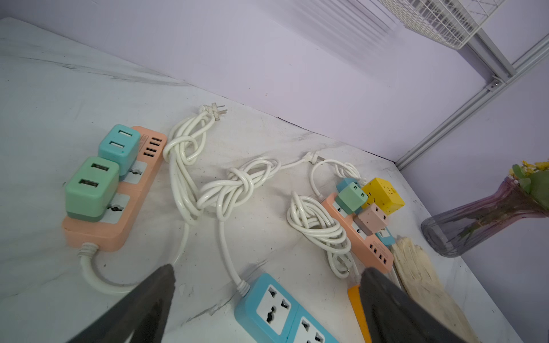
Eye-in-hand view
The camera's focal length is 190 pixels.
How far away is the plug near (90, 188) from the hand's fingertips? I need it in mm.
172 mm

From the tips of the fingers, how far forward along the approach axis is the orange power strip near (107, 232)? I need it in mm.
80 mm

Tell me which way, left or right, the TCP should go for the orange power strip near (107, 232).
Left

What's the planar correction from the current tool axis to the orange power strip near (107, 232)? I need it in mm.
Left: 160 mm, down: 50 mm

